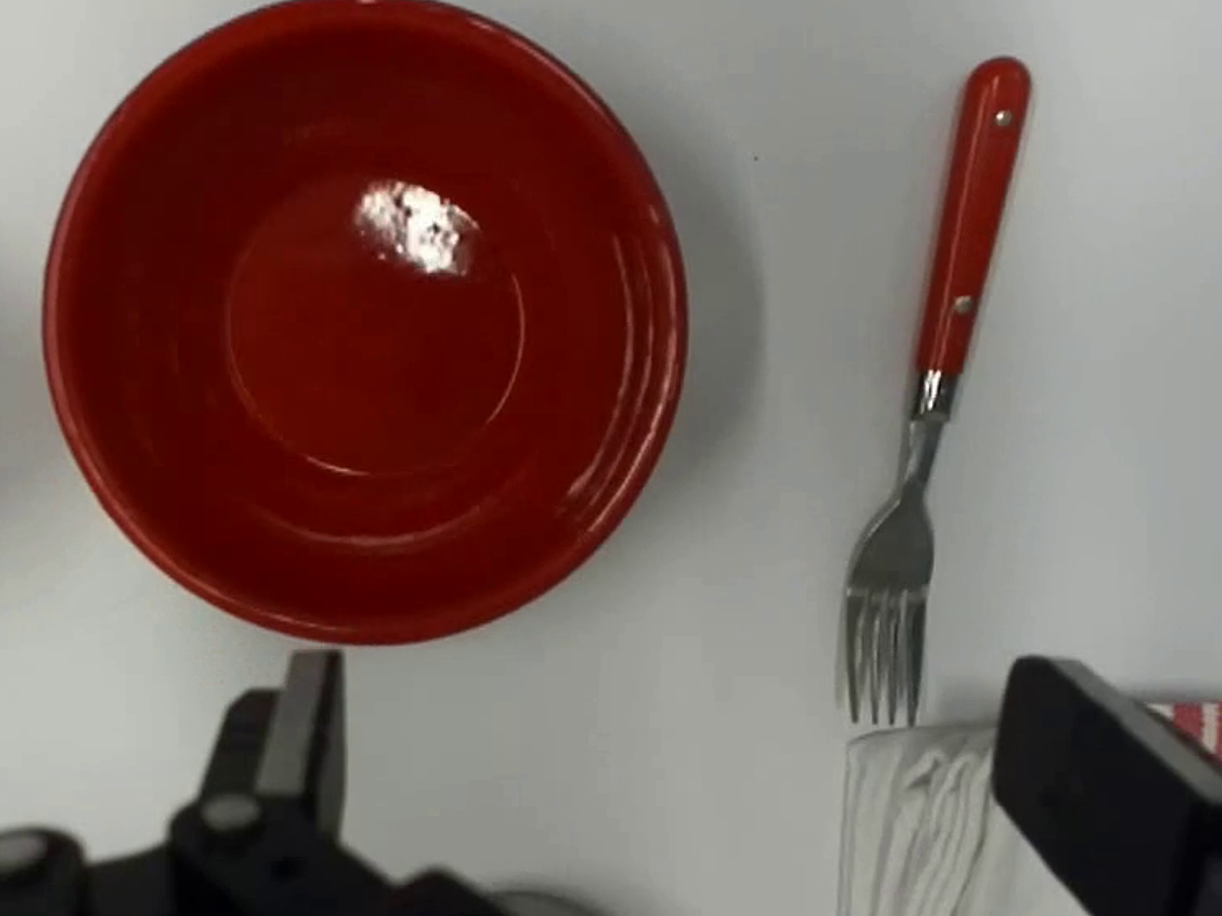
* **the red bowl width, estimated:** 16 centimetres
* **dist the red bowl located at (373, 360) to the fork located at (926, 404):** 16 centimetres
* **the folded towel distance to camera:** 38 centimetres
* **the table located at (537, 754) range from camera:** 39 centimetres
